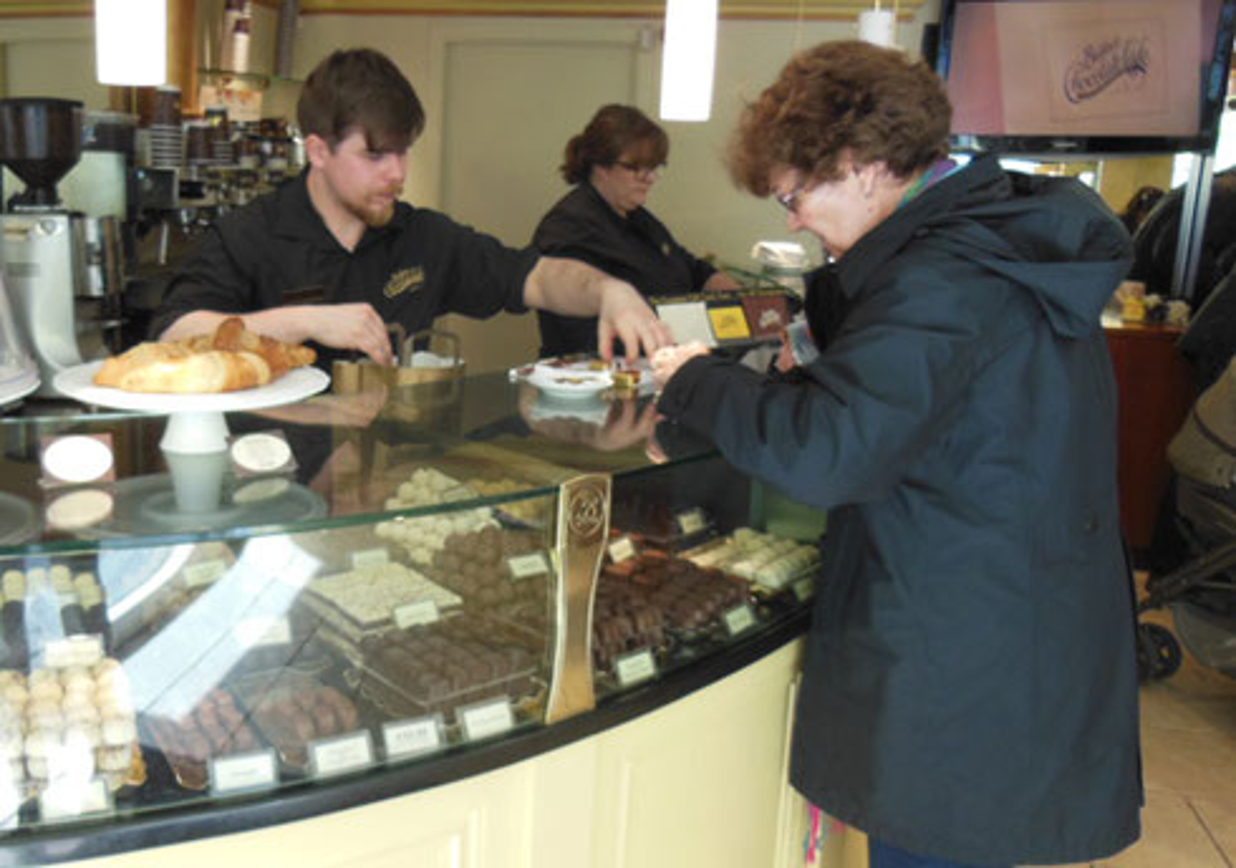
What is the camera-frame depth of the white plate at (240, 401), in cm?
159.9
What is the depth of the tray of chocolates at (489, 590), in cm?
184.8
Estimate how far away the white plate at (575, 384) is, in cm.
231.8
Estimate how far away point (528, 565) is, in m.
1.82
